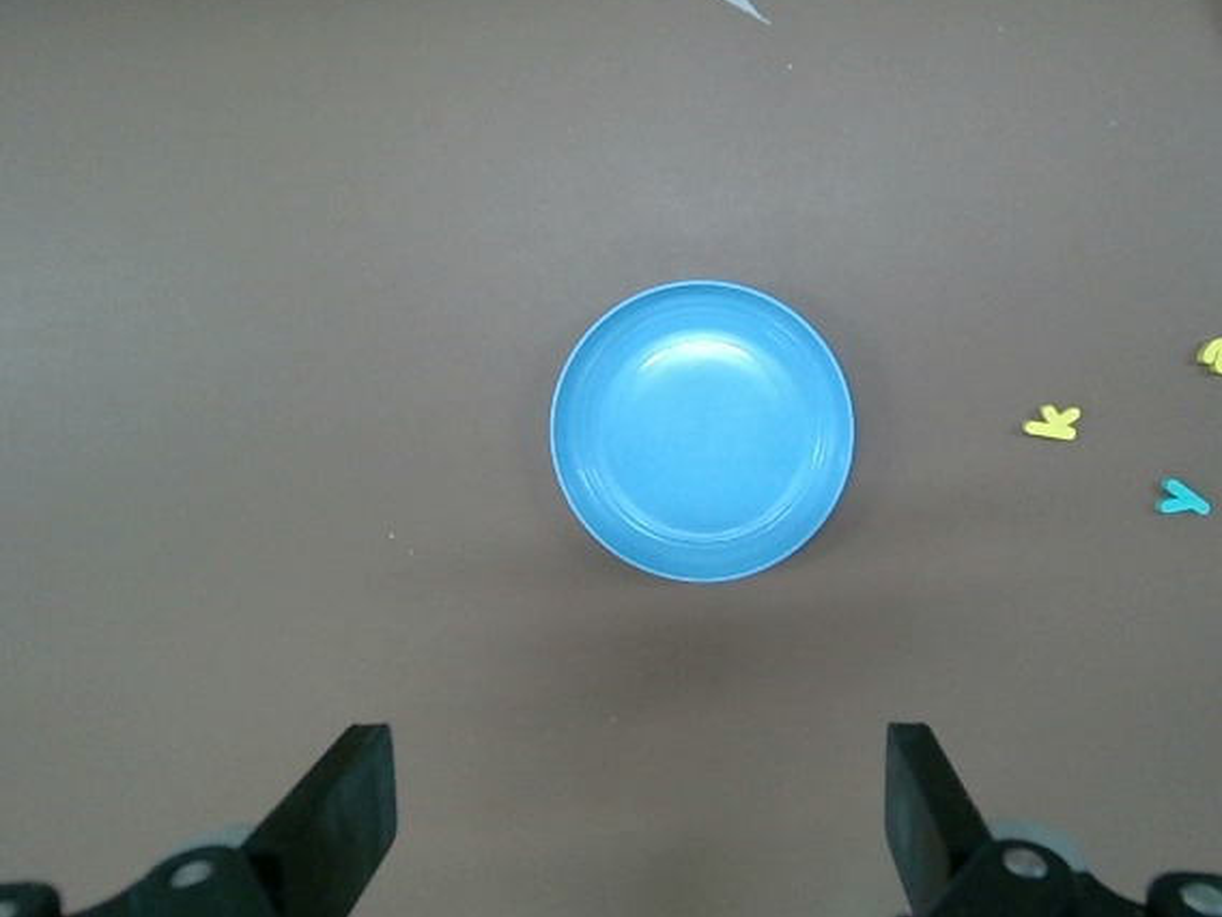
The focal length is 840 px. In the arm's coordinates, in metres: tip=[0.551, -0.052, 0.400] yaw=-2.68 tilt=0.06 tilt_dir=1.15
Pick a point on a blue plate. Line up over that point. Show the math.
Blue plate: pixel (700, 416)
Where the gripper would land: (708, 444)
Gap right in the image ≈ -0.005 m
Gap up in the image ≈ 0.019 m
Image right, in the arm's axes = (cos(yaw), sin(yaw)) = (cos(-2.68), sin(-2.68)) = (-0.895, -0.445)
Image up, in the arm's axes = (-sin(yaw), cos(yaw)) = (0.445, -0.895)
Move = gap right * image right + gap up * image up = -0.005 * (-0.895, -0.445) + 0.019 * (0.445, -0.895) = (0.013, -0.015) m
Target = tip + move = (0.551, -0.052) + (0.013, -0.015) = (0.564, -0.067) m
Distance to move = sqrt(0.013^2 + (-0.015)^2) = 0.01985 m
Lined up to begin with (within 0.02 m)? 0.01985 < 0.02, so yes
